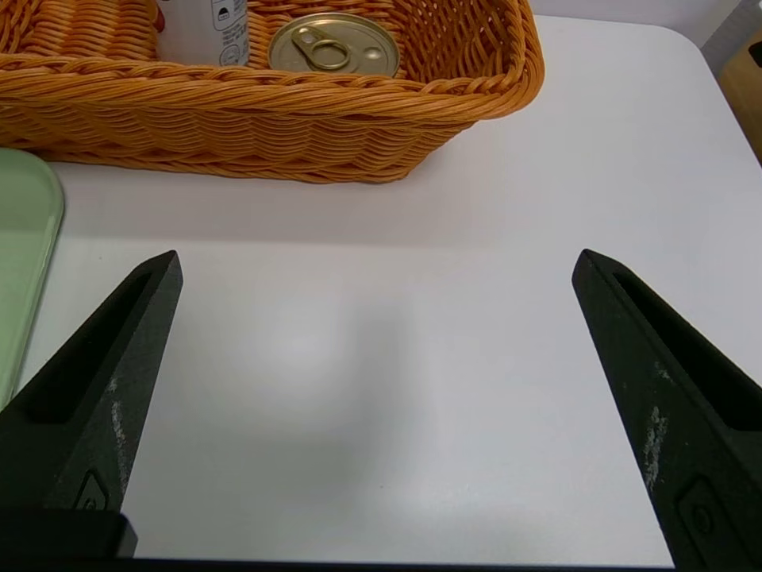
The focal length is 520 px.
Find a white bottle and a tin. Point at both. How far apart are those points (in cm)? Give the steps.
White bottle: pixel (205, 36), depth ≈ 25.8 cm
Tin: pixel (332, 42), depth ≈ 26.9 cm
Difference across the image ≈ 6.4 cm
Depth difference = 26.9 − 25.8 = 1.1 cm
Total distance = √(difference across the image² + depth difference²) = √(6.4² + 1.1²) = 6.5 cm
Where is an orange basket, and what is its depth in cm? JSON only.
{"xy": [39, 70], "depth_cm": 18.7}
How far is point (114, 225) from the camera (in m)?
0.27
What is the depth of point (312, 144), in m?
0.25
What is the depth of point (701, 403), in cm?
8.0
